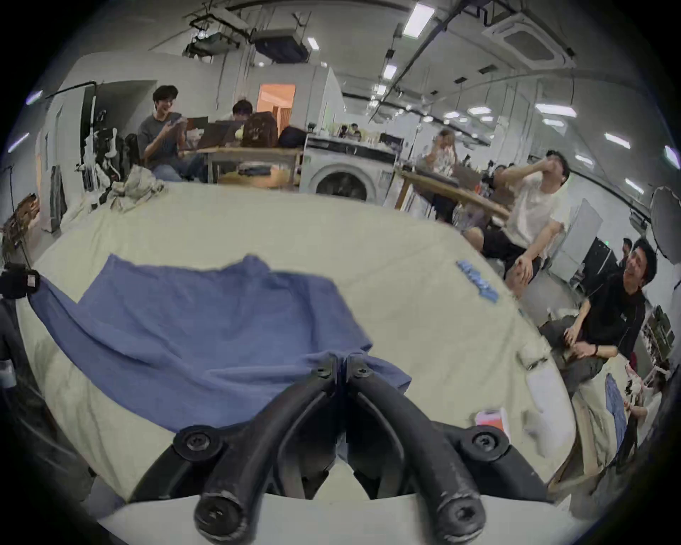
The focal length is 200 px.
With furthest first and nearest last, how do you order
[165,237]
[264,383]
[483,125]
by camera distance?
[483,125]
[165,237]
[264,383]

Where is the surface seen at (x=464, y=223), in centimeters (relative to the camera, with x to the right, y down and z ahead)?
(144.0, -57.0, 200.5)

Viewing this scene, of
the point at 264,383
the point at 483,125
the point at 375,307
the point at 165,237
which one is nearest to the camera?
the point at 264,383

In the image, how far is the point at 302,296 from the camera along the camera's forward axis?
0.360m

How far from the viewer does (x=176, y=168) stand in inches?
42.92

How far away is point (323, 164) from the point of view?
1148 millimetres

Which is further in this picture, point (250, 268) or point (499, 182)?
point (499, 182)

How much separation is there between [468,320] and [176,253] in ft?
2.348

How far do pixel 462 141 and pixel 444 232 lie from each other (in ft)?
24.031

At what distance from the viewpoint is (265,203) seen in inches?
28.67

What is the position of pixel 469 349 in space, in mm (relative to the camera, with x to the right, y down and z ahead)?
(259, 153, 331)

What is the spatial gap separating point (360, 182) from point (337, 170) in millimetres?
174

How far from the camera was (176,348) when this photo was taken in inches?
8.80

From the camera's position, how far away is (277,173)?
5.763 feet

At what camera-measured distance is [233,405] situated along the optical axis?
0.180 m

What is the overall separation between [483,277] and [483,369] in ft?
1.294

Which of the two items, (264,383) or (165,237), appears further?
(165,237)

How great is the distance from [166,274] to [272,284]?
0.245 meters

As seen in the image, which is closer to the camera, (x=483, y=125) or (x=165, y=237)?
(x=165, y=237)

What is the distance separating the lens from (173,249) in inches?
15.57

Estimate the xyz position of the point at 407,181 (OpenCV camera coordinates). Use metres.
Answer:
(0.438, -0.589, 1.179)

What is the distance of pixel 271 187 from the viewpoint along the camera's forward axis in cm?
137.4

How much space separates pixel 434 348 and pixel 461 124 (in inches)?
333.04
